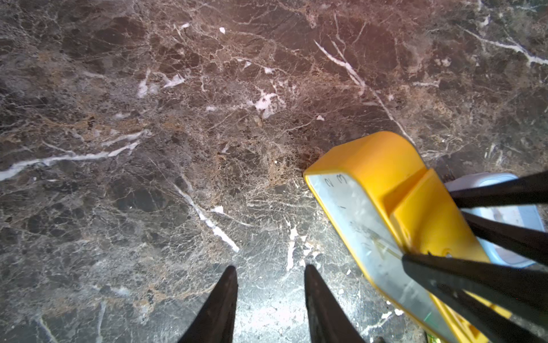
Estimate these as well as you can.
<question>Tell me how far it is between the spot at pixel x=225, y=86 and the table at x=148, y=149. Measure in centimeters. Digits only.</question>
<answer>9</answer>
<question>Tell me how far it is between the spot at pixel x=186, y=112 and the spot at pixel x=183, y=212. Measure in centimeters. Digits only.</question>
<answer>9</answer>
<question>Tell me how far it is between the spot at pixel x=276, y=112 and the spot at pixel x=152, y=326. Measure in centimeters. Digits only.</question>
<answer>22</answer>
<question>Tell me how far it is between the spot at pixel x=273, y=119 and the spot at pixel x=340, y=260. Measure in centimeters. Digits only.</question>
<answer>16</answer>
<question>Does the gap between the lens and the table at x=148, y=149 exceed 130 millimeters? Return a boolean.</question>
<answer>True</answer>
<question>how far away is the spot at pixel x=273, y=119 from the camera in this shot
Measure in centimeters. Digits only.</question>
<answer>20</answer>
